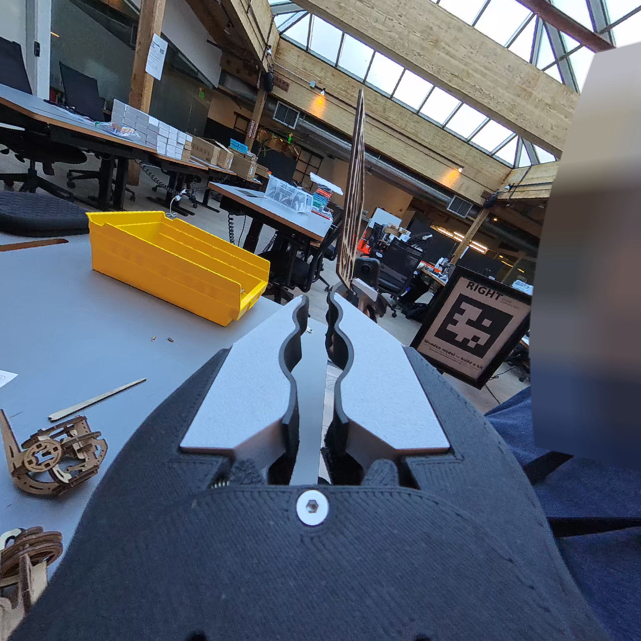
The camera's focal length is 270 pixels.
> How far are the spot at pixel (479, 378) and the spot at pixel (98, 60) from each other?
(A) 4.5 m (B) 3.0 m (C) 6.9 m (D) 1.9 m
(C) 6.9 m
> I'm trying to figure out if the spot at pixel (312, 349) or the spot at pixel (98, 60) is closer to the camera. Which?
(A) the spot at pixel (98, 60) (B) the spot at pixel (312, 349)
(B) the spot at pixel (312, 349)
> Would you say the spot at pixel (479, 378) sits under 1.1 m away from the camera?
(A) Yes (B) No
(A) Yes
> Depth estimate for the spot at pixel (521, 54), please.
(A) 7.7 m (B) 4.3 m
(B) 4.3 m
